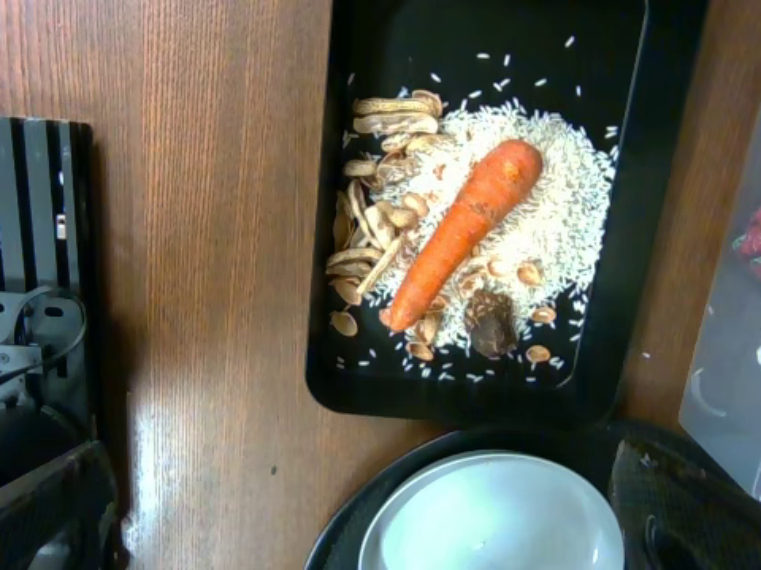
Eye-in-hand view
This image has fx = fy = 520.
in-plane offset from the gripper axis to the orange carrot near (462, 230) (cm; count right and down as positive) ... (+5, +3)
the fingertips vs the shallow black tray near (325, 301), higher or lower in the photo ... lower
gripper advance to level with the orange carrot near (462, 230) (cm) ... 21
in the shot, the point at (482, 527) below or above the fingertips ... below
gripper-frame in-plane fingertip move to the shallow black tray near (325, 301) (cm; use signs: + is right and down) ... (-3, +8)
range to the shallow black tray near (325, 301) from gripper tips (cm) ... 24
